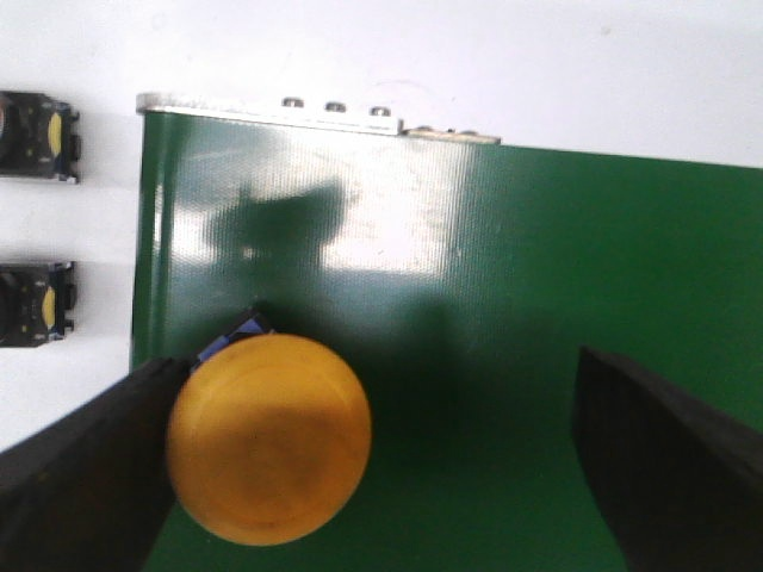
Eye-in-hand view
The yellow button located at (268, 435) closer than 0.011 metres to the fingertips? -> nope
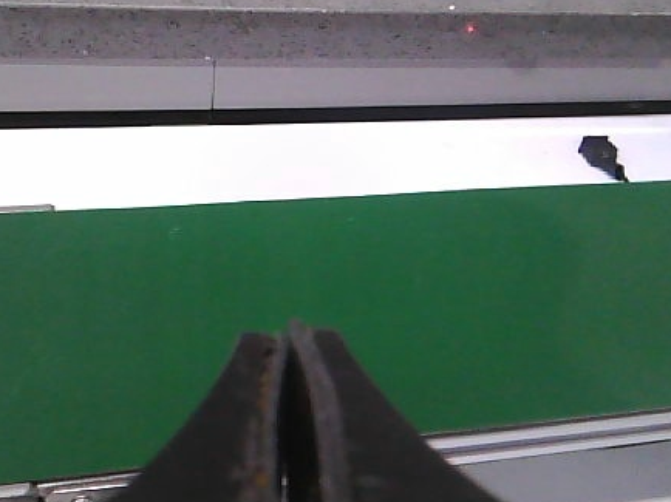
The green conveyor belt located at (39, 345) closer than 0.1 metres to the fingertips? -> nope
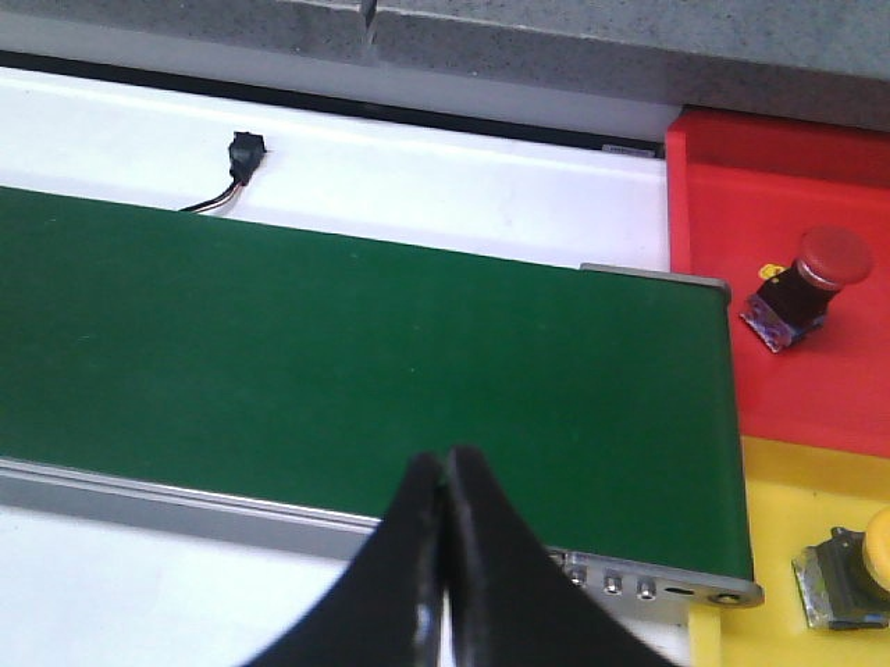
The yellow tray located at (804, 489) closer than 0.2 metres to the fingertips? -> nope
